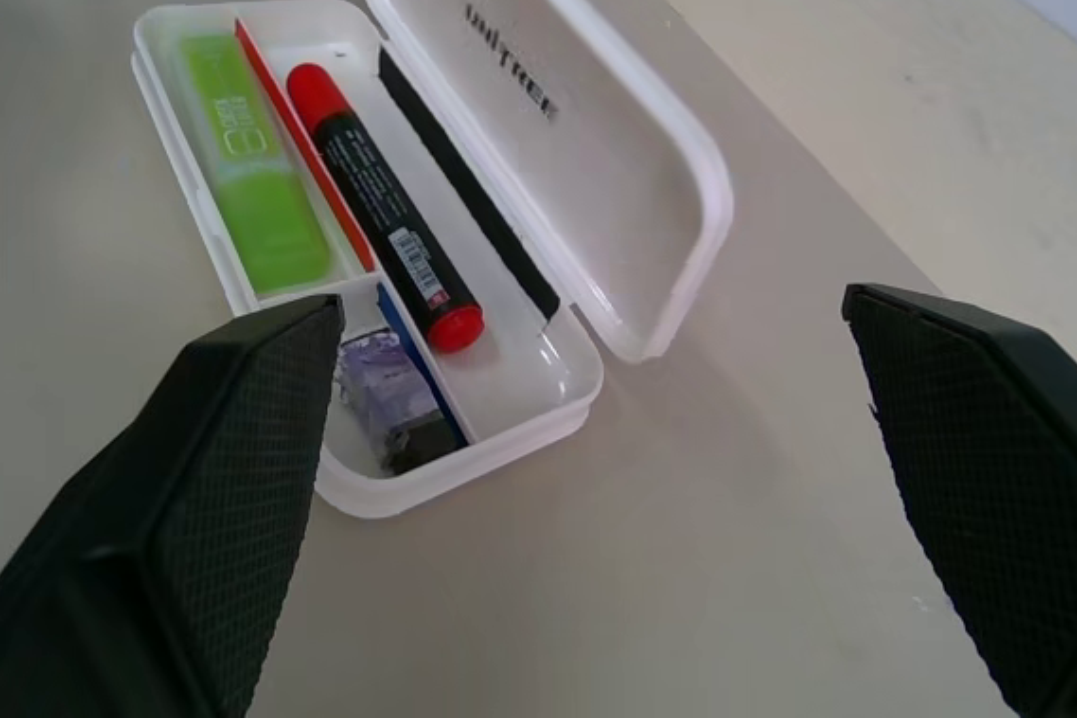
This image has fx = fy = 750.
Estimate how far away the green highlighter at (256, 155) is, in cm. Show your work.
Real span ≈ 2.7 cm
Edges: (207, 178), (283, 144)
Span in pixels = sqrt((283 - 207)^2 + (178 - 144)^2) = 83 px
Distance = focal length * real span / span in pixels = 750 * 2.7 / 83 = 24.4 cm
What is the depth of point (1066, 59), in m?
0.589
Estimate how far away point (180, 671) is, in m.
0.059
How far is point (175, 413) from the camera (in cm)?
6.6
